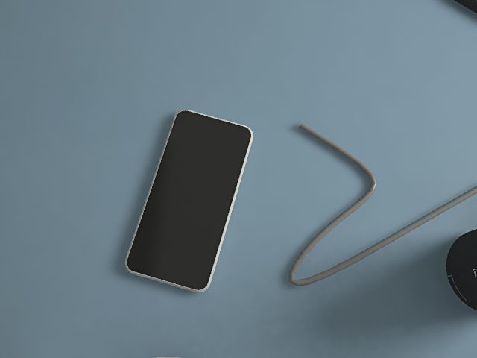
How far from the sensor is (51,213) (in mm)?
445

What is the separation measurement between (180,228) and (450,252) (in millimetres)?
240

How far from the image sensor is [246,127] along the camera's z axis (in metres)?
0.464

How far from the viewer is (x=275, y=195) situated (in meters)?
0.456

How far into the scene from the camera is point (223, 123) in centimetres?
46.5

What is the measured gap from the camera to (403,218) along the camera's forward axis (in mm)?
455

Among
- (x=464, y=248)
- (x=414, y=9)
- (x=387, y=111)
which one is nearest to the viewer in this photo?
(x=464, y=248)

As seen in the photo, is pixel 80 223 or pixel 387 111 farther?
pixel 387 111

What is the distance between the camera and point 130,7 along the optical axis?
503mm

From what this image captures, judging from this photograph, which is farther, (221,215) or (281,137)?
(281,137)

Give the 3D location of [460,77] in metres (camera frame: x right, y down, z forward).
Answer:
(0.223, -0.101, 0.495)

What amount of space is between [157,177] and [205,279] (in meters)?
0.101

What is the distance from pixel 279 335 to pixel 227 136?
0.605 feet

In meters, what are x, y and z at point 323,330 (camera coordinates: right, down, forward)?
(0.074, 0.130, 0.426)

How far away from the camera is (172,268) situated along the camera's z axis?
0.428 meters

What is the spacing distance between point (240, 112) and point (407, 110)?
16.4cm

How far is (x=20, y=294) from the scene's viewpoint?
16.75 inches

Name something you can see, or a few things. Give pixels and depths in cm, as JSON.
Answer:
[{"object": "phone", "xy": [190, 201], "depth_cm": 44.4}]
